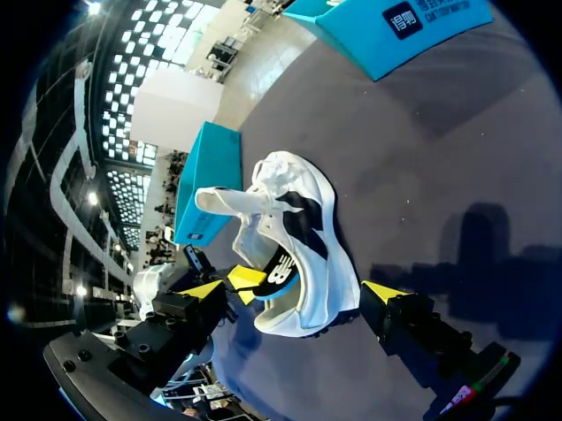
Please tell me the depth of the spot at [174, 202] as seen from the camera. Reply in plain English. Close to 6.68 m.
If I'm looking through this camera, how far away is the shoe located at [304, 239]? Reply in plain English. Roughly 0.20 m.
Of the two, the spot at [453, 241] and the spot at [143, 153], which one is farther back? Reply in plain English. It would be the spot at [143, 153].
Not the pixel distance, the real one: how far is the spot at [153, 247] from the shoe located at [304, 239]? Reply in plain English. It's about 7.75 m.
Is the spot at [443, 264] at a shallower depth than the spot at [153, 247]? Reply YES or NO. YES.
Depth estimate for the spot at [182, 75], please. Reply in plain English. The camera is 4.11 m from the spot at [182, 75].
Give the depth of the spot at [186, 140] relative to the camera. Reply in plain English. That's 5.31 m.
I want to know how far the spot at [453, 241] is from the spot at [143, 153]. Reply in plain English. Approximately 8.14 m.
